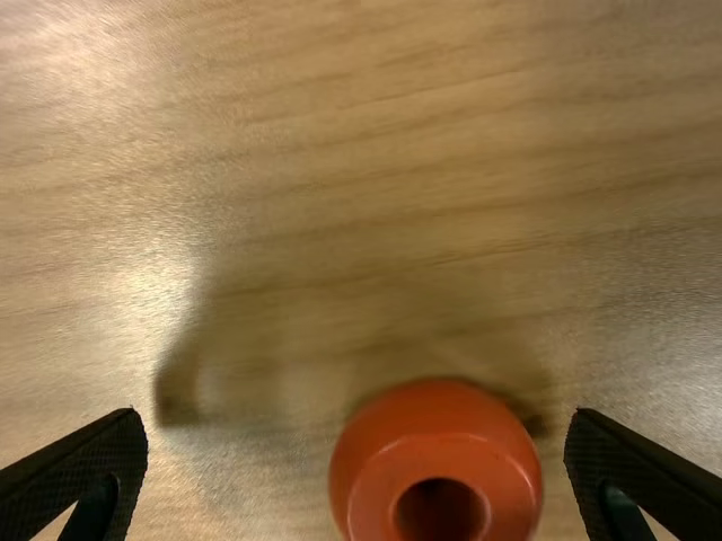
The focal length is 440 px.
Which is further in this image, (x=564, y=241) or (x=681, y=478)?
(x=564, y=241)

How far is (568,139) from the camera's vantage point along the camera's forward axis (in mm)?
85

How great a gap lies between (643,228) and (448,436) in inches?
2.28

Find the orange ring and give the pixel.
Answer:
(375,479)

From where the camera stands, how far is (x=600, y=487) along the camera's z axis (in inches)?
3.19

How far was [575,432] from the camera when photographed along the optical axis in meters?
0.090

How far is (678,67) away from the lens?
8.1 cm

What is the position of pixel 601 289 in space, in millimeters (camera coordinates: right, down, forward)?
(52, 3, 91)

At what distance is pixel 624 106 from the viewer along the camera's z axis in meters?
0.083

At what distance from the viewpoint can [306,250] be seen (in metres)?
0.092

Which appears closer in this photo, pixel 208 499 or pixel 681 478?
pixel 681 478

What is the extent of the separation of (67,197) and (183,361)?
0.042 meters

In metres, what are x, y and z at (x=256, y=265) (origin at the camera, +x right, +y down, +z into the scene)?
(-0.020, -0.001, 0.093)

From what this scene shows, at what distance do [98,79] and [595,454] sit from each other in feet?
0.395

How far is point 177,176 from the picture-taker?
0.089 m

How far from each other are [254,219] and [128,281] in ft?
0.103

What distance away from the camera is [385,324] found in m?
0.095

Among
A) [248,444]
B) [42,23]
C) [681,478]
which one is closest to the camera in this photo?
[681,478]
